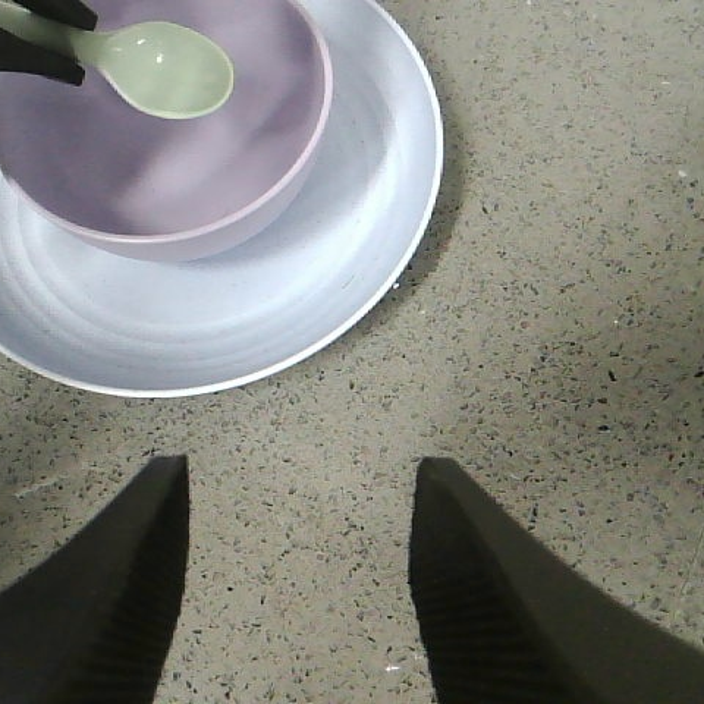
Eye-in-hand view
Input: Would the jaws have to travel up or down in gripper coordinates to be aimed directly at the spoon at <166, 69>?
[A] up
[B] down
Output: [A] up
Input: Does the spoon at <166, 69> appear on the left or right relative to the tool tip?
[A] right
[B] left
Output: [B] left
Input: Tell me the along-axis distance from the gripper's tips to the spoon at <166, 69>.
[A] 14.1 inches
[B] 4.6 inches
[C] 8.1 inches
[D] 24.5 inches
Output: [C] 8.1 inches
